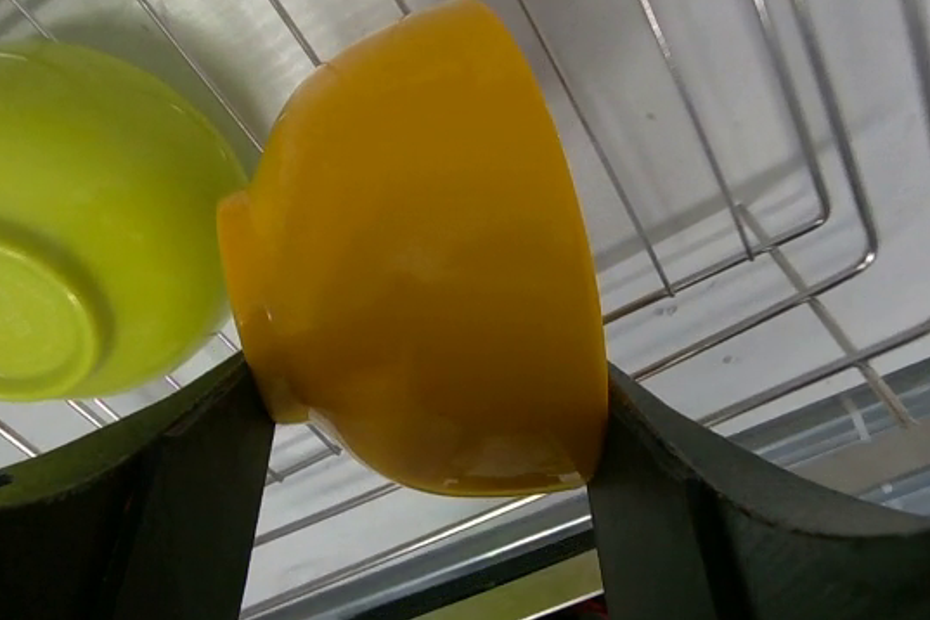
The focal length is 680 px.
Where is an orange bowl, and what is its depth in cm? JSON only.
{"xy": [428, 246], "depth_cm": 10.6}
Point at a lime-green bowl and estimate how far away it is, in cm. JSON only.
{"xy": [47, 229], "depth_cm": 16.2}
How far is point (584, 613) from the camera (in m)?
0.37
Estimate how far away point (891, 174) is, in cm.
24.8
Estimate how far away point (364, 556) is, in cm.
35.9
